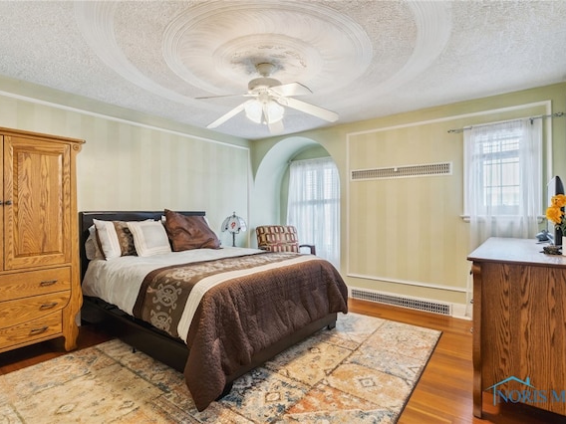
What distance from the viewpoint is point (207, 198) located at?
442cm

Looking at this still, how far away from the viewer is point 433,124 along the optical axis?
354cm

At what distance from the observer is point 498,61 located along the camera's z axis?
96.1 inches

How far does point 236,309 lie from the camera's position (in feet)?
6.49

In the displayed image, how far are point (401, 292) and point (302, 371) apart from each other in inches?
81.0

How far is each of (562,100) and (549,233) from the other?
1275mm

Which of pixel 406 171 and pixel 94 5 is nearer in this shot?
pixel 94 5

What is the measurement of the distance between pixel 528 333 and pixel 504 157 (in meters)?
2.13

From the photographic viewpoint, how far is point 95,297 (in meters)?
2.85

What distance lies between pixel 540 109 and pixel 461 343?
237 cm

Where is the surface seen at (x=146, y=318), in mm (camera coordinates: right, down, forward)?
(-987, 776, 2175)

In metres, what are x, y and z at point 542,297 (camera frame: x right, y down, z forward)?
(1.35, 0.44, 1.58)

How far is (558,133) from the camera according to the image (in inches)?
113

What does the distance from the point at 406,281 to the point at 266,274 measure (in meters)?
2.20

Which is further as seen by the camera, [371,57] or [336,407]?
[371,57]

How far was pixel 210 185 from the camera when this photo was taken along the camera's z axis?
4.46 meters

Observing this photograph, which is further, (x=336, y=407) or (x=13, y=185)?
(x=13, y=185)

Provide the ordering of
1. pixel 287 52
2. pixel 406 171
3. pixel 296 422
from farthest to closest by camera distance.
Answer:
pixel 406 171, pixel 287 52, pixel 296 422

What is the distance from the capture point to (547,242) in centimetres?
237

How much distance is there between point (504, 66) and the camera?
99.5 inches

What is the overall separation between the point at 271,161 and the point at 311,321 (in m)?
3.26

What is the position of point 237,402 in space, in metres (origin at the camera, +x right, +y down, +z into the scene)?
(-0.28, 1.17, 1.84)

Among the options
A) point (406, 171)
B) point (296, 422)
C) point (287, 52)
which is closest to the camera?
point (296, 422)
